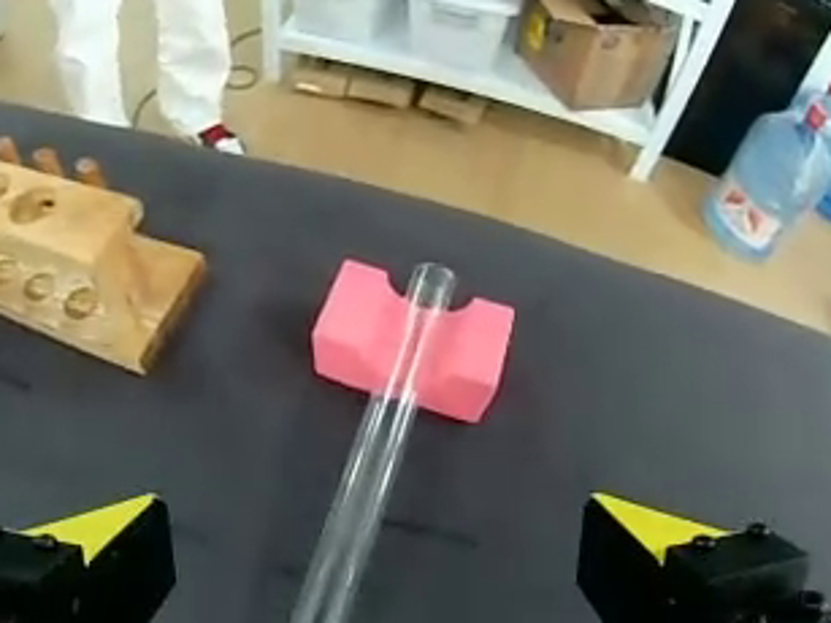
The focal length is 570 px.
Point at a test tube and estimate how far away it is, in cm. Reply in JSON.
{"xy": [361, 486], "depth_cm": 23.3}
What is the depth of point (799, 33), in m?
1.133
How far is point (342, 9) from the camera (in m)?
1.402
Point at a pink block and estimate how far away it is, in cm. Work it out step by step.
Pixel: (469, 356)
Edge pixels: (316, 314), (501, 368)
Apparent size = sqrt((501 - 316)^2 + (368 - 314)^2) = 193 px
Real size: about 8.0 cm
Depth = focal length * real size / apparent size = 570 * 8.0 / 193 = 23.6 cm
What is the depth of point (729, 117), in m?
1.423
